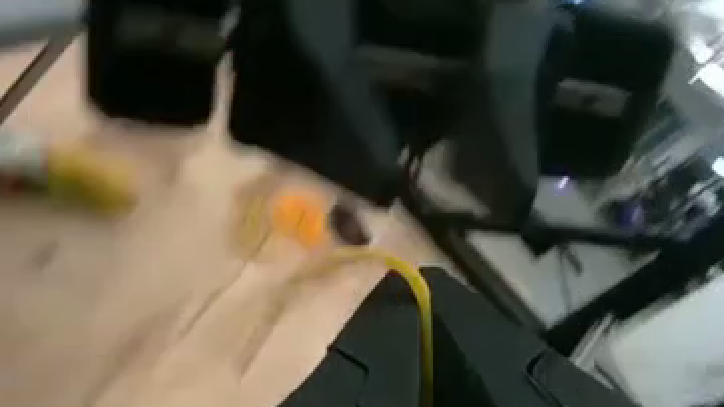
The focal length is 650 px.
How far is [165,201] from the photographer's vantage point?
17.60 inches

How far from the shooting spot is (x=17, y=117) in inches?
15.06

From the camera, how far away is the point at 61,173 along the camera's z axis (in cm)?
35.4

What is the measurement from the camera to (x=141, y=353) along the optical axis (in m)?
0.347

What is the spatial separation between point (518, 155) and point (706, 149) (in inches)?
185.87

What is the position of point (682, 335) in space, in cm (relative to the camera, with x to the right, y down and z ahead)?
(197.7, 81.4, 402.8)

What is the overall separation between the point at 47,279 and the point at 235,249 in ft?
0.530

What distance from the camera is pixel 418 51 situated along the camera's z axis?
20.2 centimetres

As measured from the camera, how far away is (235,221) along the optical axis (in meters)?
0.499

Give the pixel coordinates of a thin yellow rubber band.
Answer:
(426, 329)

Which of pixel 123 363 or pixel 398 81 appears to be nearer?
pixel 398 81

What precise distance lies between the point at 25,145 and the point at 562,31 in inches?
11.11

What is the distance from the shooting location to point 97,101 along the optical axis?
19.0cm

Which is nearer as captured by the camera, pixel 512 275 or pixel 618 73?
pixel 618 73

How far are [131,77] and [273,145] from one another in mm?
47

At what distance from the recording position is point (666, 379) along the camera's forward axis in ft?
13.298

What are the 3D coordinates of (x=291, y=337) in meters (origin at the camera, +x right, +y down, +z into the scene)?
(-0.050, 0.094, 0.461)

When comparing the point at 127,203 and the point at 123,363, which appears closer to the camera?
the point at 123,363
